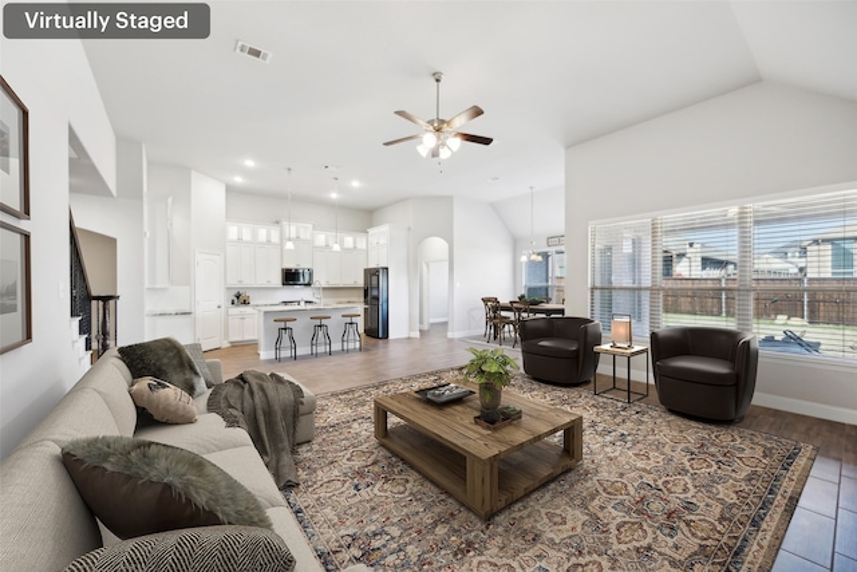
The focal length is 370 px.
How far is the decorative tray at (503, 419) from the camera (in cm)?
239.8
